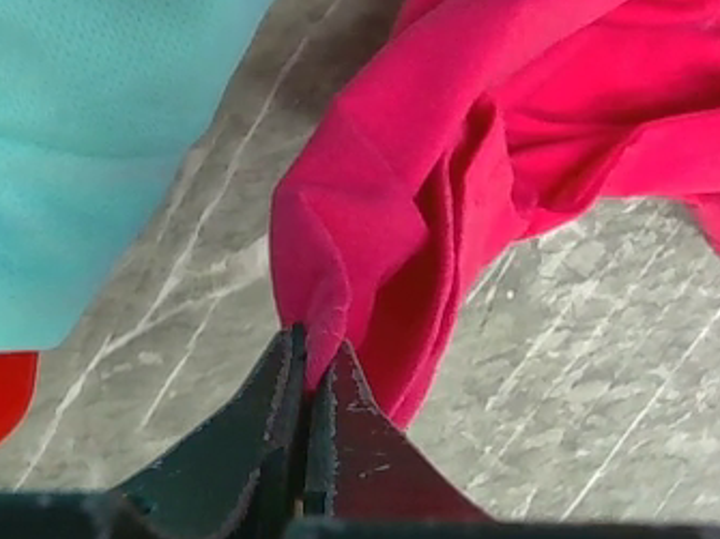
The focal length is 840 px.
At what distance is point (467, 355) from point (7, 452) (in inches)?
7.47

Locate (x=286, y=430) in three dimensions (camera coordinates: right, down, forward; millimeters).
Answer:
(-9, 19, 100)

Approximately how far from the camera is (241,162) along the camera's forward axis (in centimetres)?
28.0

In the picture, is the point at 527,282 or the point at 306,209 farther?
the point at 527,282

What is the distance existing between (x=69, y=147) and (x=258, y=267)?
5.91 inches

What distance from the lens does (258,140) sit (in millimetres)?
280

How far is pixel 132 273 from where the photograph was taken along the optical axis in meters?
0.279

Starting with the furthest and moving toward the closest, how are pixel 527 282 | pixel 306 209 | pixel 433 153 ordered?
1. pixel 527 282
2. pixel 433 153
3. pixel 306 209

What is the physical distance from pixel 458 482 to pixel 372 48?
219 millimetres

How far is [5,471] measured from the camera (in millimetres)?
288

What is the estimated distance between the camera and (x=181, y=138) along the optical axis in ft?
0.542

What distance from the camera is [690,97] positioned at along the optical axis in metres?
0.326

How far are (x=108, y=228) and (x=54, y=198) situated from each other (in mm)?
14

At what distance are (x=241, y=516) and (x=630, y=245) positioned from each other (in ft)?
1.149

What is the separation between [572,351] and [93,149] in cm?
29.8

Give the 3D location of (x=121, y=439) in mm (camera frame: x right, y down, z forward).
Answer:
(-86, 61, 305)

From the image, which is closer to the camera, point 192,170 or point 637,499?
point 192,170

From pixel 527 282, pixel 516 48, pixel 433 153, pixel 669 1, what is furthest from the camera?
pixel 527 282

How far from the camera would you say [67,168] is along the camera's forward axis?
0.512 ft

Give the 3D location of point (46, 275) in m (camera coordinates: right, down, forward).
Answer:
(-0.063, 0.001, 0.167)

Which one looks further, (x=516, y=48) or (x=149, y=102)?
(x=516, y=48)

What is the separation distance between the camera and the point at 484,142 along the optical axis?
239mm

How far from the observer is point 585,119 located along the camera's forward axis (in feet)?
1.035
